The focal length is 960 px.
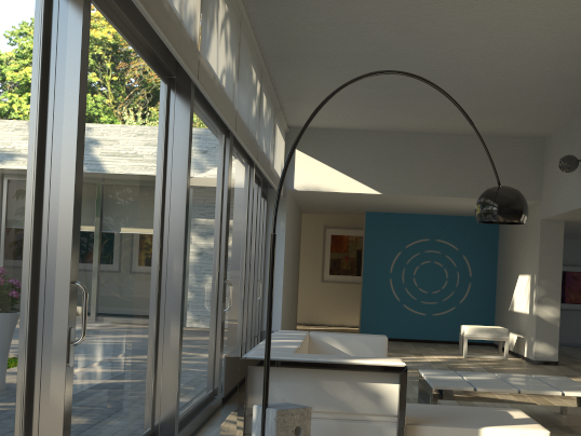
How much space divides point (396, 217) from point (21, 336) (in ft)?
43.6

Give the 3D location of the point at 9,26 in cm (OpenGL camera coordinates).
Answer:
(-90, 61, -315)

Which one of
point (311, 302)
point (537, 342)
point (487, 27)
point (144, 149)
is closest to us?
point (144, 149)

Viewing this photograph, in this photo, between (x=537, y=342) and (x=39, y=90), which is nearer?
(x=39, y=90)

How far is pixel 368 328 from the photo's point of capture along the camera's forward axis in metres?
16.3

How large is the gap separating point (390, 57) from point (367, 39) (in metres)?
0.67

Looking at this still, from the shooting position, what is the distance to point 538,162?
1287 cm

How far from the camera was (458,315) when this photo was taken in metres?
16.2

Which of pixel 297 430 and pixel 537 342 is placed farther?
pixel 537 342

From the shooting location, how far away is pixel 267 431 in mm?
3951

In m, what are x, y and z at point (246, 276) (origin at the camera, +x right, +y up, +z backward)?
(-0.41, -0.56, -9.07)

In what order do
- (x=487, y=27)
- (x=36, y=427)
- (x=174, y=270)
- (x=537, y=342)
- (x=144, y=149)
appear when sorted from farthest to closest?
1. (x=537, y=342)
2. (x=487, y=27)
3. (x=174, y=270)
4. (x=144, y=149)
5. (x=36, y=427)

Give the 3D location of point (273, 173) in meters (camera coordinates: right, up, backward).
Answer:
(-0.19, 0.52, -11.24)

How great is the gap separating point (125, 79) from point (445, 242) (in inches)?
489

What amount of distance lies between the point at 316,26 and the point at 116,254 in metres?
4.01

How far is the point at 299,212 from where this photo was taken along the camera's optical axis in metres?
16.8

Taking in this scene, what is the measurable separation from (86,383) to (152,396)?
1.39 meters

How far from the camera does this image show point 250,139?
8395 mm

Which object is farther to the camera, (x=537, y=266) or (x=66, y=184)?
(x=537, y=266)

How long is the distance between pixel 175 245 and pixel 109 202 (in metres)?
1.20

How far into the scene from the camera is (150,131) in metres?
4.97

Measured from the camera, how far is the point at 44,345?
3445 mm

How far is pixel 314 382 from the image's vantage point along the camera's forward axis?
175 inches
